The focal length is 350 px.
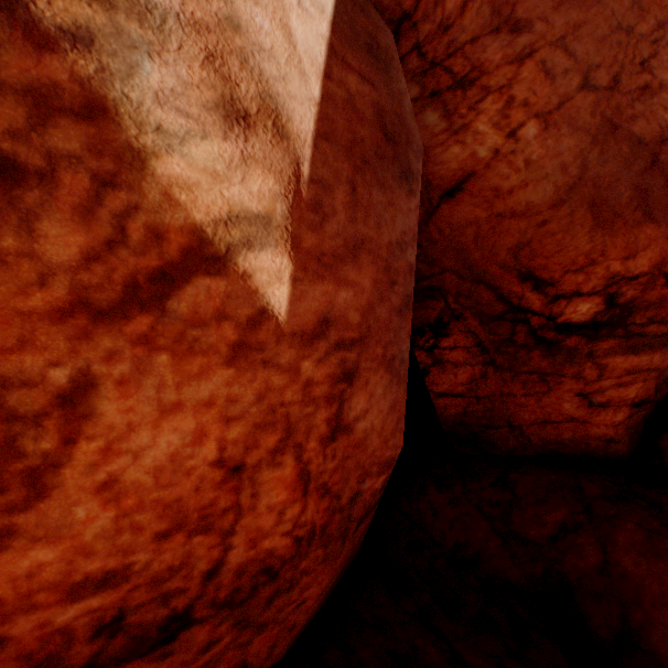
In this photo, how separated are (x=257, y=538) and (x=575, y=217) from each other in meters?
5.99

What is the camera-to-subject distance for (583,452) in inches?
276

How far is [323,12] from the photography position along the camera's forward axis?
107 inches

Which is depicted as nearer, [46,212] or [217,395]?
[46,212]

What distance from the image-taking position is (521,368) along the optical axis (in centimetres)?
681

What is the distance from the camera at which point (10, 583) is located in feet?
6.65

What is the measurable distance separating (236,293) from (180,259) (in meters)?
0.38

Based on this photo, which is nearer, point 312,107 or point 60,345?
point 60,345

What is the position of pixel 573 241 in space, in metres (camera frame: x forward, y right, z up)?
(5.42, 3.72, 1.43)

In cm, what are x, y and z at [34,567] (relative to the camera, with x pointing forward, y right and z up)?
(207, -174, -136)

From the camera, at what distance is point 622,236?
210 inches

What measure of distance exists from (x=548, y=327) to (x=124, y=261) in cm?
653

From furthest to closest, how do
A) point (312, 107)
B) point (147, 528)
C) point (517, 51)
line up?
point (517, 51) > point (312, 107) > point (147, 528)

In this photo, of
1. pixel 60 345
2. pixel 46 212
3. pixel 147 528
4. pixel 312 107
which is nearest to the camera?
pixel 46 212

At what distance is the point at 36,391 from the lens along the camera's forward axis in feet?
6.03

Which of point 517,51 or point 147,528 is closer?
point 147,528

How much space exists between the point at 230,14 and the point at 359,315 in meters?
2.21

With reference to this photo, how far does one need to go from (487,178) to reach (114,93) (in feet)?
17.5

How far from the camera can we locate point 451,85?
541cm

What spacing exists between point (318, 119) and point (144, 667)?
14.1 ft

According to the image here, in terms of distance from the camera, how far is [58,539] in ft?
6.89

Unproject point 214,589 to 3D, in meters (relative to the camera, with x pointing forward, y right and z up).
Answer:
(2.77, -0.93, -2.00)

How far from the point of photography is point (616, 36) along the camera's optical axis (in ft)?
17.1
